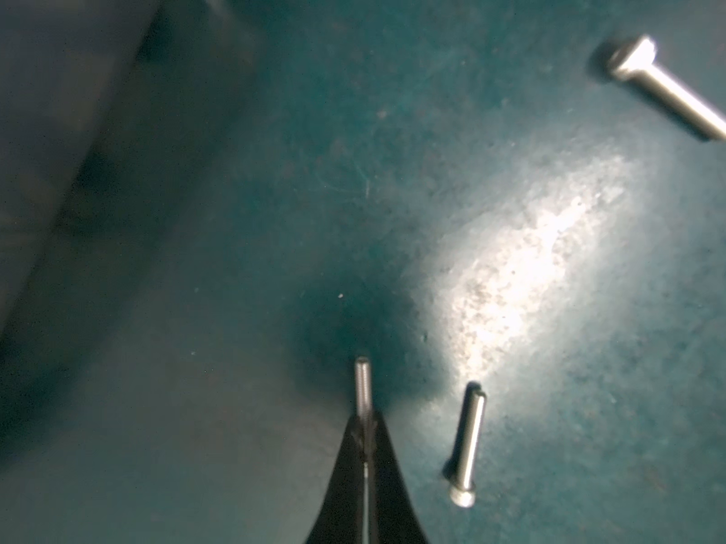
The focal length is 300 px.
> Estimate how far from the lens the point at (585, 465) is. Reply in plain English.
It's 10.3 cm away.
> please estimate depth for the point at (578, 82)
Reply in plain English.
Close to 7.6 cm.
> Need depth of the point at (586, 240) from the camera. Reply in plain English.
Maybe 8.5 cm.
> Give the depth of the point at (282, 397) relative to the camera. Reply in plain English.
Approximately 10.2 cm.
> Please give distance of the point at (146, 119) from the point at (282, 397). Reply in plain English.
Around 8.7 cm, point to point.
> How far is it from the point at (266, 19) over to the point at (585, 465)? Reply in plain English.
Just about 15.8 cm.
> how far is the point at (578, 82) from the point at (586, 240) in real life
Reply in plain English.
About 3.9 cm, straight-line.
